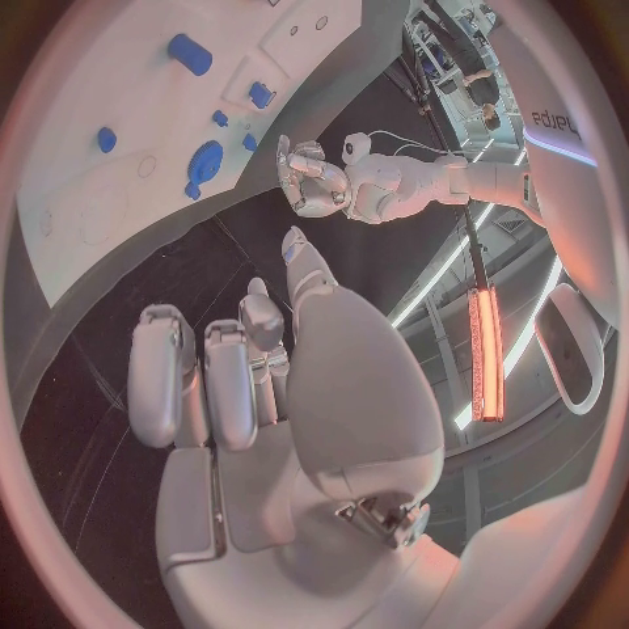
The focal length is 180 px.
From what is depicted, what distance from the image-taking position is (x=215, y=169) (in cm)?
21.9

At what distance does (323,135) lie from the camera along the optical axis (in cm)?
58.5

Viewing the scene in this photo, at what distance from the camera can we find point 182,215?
0.262 m

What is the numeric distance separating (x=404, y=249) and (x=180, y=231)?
4.350 ft

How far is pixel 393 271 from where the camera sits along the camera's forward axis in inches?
48.72

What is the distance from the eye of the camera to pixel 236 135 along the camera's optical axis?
22.2 cm

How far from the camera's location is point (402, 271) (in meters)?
1.242

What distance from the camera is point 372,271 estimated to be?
1230mm

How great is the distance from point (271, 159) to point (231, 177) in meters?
0.170

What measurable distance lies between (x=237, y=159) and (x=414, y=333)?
10.765 ft

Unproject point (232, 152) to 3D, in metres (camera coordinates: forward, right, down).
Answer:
(0.254, -0.138, -0.237)

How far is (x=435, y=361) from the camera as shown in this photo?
8.032 feet

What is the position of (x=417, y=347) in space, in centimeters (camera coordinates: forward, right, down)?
(269.0, 188.1, 46.2)

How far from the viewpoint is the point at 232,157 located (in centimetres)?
26.7

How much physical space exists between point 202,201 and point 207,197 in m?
0.013

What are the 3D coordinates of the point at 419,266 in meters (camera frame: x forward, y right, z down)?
(1.229, 0.892, -0.306)

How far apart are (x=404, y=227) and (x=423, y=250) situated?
26.5 cm
